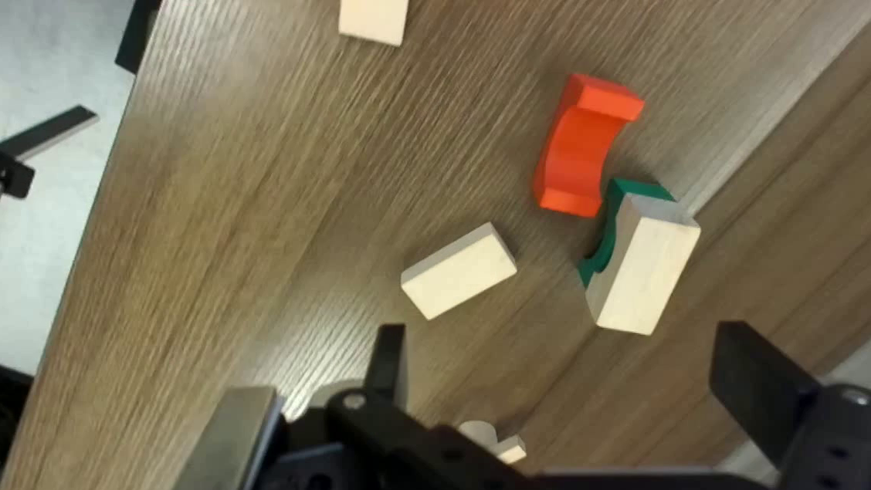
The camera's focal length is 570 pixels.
> If you index the photo as a matrix with rows counted from the top, does the pale rectangular block @ (x=459, y=272) sit in a later row than the red-orange curved block @ (x=577, y=153)?
A: no
B: yes
B
> If the camera wanted to lean toward the red-orange curved block @ (x=577, y=153), which way would it lean, left or right?
A: right
B: left
A
